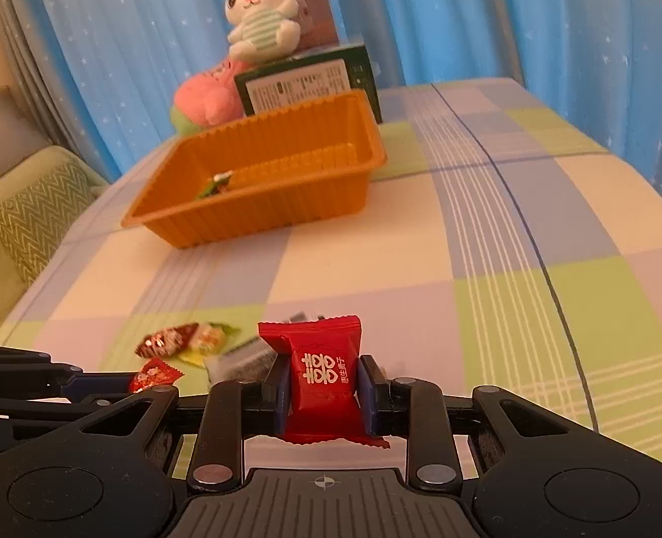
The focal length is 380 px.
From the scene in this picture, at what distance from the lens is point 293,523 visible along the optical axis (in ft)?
0.15

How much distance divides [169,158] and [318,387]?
0.43 metres

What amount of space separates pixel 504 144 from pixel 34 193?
4.489ft

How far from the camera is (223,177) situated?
17.50 inches

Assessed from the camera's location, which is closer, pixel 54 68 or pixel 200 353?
pixel 200 353

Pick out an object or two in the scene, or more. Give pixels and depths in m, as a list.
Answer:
- white rabbit plush (263, 11): 0.479 m

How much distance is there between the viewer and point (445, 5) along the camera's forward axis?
0.67 m

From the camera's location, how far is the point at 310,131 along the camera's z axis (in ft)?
1.57

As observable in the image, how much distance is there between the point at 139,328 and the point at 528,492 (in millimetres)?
337

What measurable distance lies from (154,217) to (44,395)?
0.21m

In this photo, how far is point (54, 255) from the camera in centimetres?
49.6

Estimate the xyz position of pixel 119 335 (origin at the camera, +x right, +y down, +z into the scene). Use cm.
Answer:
(-19.7, 6.1, 31.3)

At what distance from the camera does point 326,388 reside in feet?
0.41

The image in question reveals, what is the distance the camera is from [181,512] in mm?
47

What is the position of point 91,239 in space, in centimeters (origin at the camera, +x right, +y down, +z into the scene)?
(-36.0, -4.5, 49.4)

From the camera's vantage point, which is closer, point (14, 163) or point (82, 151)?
point (14, 163)

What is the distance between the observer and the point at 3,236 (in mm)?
950
